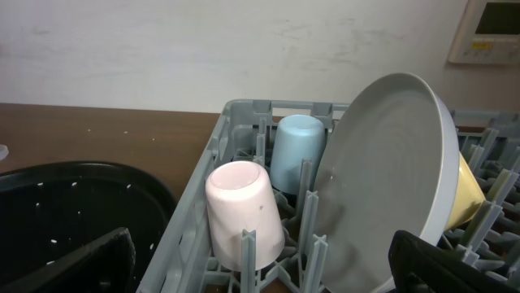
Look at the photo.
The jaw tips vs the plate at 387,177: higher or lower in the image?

lower

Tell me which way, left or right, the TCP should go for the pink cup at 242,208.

left

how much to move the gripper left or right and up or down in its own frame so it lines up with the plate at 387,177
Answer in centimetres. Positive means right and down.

(10.9, 4.6)

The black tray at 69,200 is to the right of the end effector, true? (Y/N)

N

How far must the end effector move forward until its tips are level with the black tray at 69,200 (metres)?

0.220

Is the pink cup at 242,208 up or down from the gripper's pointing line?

down

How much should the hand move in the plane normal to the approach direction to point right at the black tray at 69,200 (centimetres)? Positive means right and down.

(-25.8, 14.5)

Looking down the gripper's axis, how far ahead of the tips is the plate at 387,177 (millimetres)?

121

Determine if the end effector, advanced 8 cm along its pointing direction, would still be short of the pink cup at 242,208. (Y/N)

Y

